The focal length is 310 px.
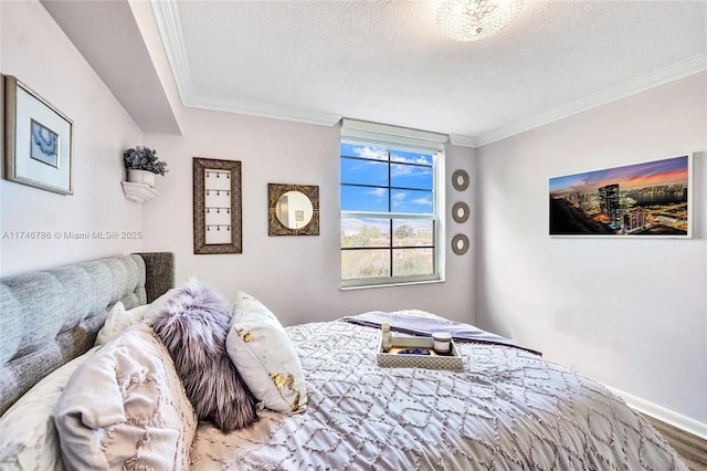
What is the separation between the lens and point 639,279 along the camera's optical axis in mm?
2357

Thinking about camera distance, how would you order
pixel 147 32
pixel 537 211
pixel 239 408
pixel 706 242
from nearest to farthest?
pixel 239 408
pixel 147 32
pixel 706 242
pixel 537 211

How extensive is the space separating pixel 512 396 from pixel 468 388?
0.52ft

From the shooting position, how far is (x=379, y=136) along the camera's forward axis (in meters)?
3.22

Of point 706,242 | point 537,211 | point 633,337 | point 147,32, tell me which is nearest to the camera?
point 147,32

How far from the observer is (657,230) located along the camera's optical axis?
223 centimetres

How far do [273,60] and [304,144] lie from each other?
932mm

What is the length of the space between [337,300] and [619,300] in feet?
7.61

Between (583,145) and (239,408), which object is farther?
(583,145)

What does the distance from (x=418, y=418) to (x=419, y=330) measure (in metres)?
0.89

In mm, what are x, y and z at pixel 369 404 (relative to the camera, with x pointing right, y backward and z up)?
(60, -1181, -632)

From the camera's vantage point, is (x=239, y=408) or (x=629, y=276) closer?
(x=239, y=408)

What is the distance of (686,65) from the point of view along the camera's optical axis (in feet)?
6.75

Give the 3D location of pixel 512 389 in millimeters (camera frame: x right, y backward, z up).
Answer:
(640, -1271, -622)

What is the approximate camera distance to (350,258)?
3217mm

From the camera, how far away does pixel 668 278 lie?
2205mm

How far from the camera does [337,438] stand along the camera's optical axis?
3.31 ft

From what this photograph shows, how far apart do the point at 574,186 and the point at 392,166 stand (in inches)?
66.1

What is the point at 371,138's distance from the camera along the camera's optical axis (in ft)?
10.5

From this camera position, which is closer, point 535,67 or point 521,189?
point 535,67

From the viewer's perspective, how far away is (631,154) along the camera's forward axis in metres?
2.39

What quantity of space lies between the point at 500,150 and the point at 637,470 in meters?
2.96

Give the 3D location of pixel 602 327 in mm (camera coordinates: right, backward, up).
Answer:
(2035, -2572, -754)
